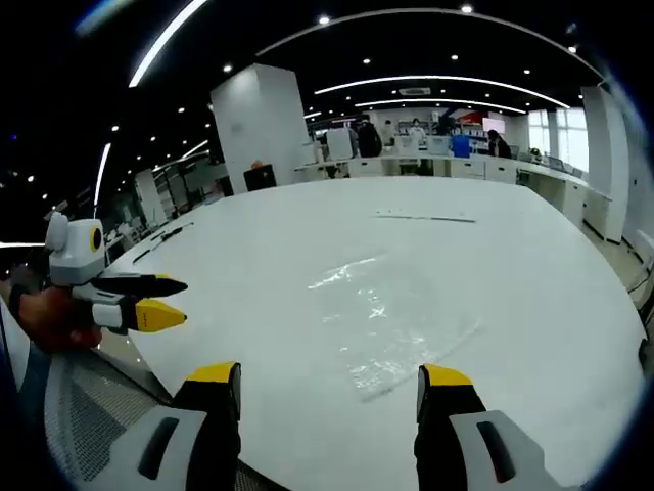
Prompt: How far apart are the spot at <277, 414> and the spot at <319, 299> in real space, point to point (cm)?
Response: About 18.4 centimetres

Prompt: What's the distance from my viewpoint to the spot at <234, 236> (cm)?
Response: About 66.6 centimetres

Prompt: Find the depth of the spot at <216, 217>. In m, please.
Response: About 1.035 metres

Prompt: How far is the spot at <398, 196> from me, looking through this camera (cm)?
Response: About 73.2 centimetres

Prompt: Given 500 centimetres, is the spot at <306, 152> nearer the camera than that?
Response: Yes

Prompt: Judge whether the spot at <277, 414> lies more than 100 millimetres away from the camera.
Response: Yes

